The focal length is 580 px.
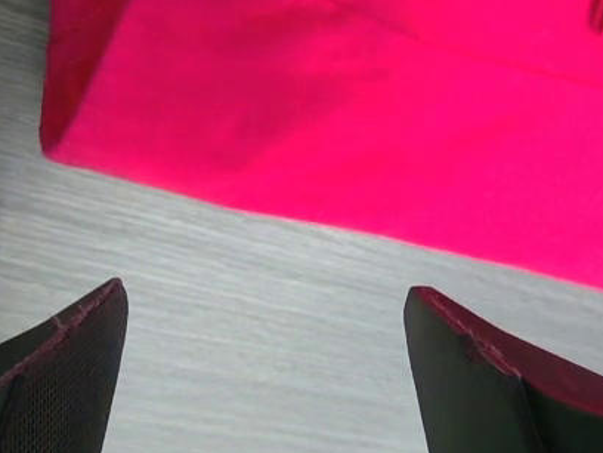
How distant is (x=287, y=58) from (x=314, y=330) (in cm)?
11.6

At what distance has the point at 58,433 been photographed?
98 mm

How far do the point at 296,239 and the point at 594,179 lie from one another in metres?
0.112

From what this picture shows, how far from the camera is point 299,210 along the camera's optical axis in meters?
0.206

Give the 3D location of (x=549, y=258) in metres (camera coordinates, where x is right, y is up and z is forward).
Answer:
(0.099, -0.013, 0.235)

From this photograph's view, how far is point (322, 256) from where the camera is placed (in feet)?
0.733

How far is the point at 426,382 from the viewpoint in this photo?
131 millimetres

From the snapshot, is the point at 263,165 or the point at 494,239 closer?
the point at 263,165

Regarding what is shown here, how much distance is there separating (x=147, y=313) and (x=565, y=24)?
17.7 centimetres

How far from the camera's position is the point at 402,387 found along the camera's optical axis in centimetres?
27.0

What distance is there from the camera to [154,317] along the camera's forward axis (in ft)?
0.742

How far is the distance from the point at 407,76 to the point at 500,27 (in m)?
0.031

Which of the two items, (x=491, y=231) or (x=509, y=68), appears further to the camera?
(x=491, y=231)

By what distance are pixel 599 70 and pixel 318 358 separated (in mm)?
154

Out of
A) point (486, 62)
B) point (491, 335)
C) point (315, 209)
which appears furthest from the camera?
point (315, 209)

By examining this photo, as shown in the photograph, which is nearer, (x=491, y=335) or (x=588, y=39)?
(x=491, y=335)

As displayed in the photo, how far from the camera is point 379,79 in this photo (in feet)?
0.601

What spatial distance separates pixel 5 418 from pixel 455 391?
0.256 feet

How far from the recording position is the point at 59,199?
0.633ft

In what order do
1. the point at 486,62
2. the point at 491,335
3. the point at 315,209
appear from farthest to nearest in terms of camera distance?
the point at 315,209, the point at 486,62, the point at 491,335

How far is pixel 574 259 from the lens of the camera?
0.781ft

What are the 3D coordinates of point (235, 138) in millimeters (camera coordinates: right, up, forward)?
(-21, 28, 187)

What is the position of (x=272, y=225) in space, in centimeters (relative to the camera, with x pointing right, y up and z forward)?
(-1.1, 0.0, 21.2)
